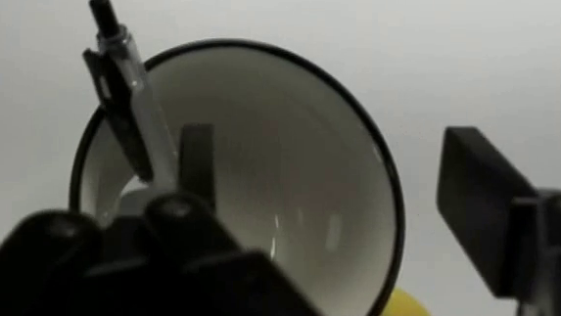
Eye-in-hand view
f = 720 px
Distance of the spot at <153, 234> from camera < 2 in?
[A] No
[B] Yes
A
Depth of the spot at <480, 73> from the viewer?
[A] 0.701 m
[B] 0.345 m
B
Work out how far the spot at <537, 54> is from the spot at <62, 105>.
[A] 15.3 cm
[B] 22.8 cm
B
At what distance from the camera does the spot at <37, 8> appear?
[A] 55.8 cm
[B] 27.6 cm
B
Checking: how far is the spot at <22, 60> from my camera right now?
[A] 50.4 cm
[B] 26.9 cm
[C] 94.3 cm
B
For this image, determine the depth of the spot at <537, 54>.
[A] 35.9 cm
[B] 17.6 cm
A
